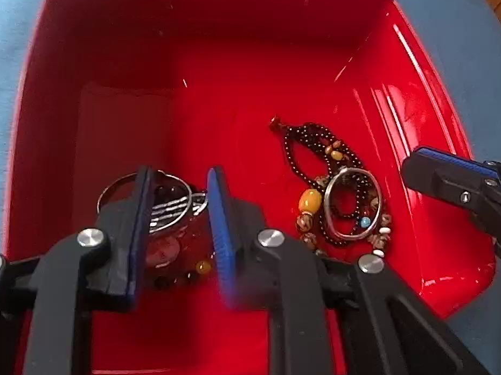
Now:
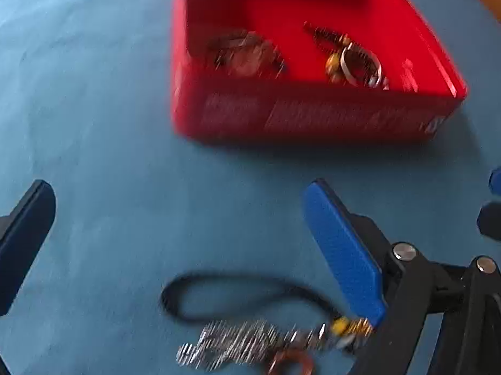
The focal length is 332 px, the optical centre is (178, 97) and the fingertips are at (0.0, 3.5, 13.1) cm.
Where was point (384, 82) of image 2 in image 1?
[383, 219]
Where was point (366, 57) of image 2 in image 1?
[361, 182]
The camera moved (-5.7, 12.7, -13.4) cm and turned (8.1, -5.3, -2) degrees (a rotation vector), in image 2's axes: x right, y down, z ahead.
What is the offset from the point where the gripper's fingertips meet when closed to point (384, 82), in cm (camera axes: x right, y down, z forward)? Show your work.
Same point in image 1: (383, 219)
Lens distortion: too large to triangulate
Depth ~ 28.9 cm
Right of the camera ~ 20.8 cm
Down from the camera ~ -1.6 cm
From the fingertips = (right, down, depth) - fingertips = (20.8, -1.6, 28.9) - (0.0, 3.5, 13.1) = (20.8, -5.1, 15.8) cm
If I closed now, would that point be between the fingertips? no
